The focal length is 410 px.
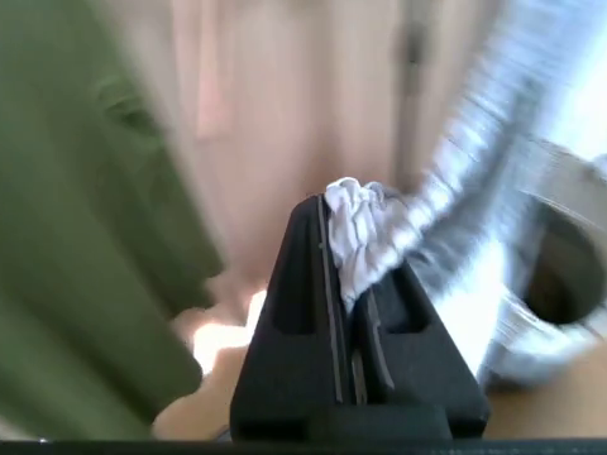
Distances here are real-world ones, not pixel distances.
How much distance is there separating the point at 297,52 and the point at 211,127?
0.207m

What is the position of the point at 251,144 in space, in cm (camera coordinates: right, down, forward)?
(-10.3, -16.1, 79.9)

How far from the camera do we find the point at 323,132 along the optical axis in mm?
874

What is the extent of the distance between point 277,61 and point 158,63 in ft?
0.685

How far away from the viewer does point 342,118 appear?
87.9 centimetres

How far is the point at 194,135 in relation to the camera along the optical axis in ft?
2.391

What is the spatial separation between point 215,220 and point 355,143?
36.0 centimetres

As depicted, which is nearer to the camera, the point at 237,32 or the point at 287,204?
the point at 237,32

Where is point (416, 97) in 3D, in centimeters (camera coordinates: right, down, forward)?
(26.1, -30.1, 95.5)

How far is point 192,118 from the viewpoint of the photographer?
710 millimetres

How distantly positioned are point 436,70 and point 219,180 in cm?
55.8

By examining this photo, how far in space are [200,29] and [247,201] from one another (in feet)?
1.124

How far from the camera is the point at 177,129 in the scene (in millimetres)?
707

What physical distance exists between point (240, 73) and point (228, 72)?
0.024 m

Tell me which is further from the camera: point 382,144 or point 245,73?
point 382,144

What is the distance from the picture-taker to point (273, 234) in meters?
0.958

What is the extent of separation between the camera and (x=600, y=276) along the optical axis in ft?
3.149

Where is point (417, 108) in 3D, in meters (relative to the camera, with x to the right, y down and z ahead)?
(0.270, -0.284, 0.975)

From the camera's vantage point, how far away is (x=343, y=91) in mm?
845

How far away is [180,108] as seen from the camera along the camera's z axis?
27.14 inches
